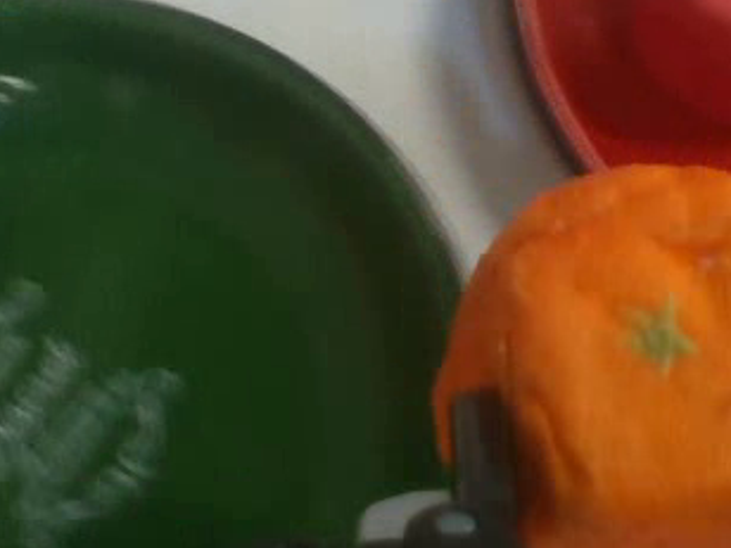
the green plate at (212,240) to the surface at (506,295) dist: 0.20m.
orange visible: True.
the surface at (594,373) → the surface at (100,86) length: 0.24m.
